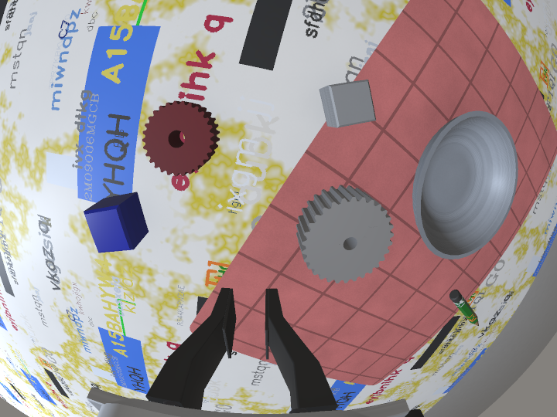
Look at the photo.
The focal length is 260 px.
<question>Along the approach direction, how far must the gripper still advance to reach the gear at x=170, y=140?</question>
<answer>The gear at x=170, y=140 is 0.021 metres ahead.</answer>
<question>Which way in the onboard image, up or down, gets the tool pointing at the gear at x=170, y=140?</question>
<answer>Looks like up.</answer>
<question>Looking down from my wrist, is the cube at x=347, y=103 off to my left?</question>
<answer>Nope</answer>
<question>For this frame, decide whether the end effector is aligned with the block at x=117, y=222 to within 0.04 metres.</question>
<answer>Nope</answer>
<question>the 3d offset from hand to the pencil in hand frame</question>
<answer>0.185 metres right, 0.061 metres down and 0.033 metres forward from the fingertips.</answer>
